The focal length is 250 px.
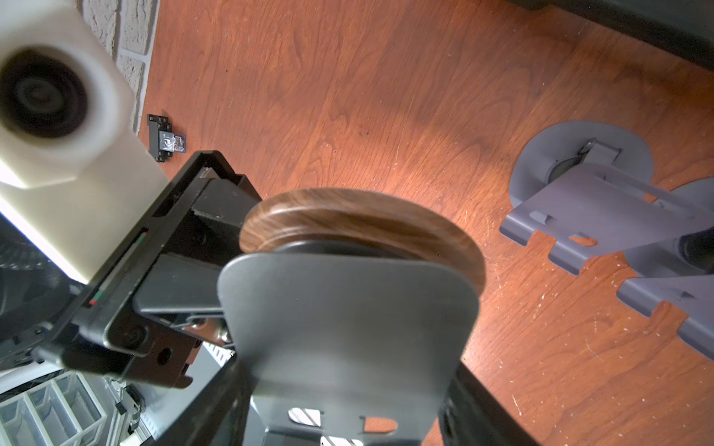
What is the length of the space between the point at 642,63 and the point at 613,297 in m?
0.160

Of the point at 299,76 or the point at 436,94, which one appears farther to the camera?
the point at 299,76

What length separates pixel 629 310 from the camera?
7.71 inches

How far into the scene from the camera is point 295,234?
6.2 cm

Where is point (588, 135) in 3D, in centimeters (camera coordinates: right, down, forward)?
(18.6, -5.9, 19.0)

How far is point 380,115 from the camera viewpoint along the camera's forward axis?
258mm

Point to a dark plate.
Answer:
[347, 327]

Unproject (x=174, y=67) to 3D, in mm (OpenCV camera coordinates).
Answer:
(-261, -216, 384)

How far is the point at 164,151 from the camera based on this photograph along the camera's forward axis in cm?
40.0

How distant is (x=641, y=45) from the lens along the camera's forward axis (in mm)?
172

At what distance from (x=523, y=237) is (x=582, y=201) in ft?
0.171

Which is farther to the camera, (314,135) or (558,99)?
(314,135)

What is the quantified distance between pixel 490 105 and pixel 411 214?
210mm

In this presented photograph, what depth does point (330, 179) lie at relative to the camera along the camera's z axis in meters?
0.296

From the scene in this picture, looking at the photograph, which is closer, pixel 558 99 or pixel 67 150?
pixel 67 150

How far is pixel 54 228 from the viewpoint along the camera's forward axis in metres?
0.078

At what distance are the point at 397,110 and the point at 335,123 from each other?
7.1 cm

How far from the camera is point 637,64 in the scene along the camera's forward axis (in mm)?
174
